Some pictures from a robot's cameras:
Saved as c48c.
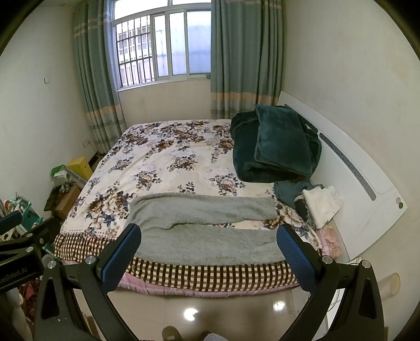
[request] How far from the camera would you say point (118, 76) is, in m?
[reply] 1.87
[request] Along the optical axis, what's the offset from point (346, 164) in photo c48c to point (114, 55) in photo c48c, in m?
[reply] 0.79
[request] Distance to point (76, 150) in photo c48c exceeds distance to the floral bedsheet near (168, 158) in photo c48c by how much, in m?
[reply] 0.40
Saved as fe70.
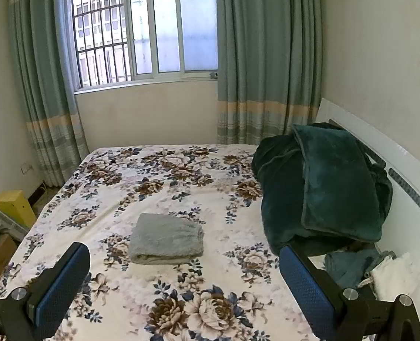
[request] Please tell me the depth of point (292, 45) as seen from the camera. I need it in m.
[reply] 1.64
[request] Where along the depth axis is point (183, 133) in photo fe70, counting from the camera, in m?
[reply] 2.12
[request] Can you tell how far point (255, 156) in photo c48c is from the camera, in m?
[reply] 1.05
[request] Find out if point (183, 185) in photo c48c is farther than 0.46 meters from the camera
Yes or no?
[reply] yes
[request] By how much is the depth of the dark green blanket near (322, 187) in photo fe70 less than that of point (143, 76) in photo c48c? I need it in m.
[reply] 1.12
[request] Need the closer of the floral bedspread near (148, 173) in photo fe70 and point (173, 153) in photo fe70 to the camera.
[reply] floral bedspread near (148, 173) in photo fe70
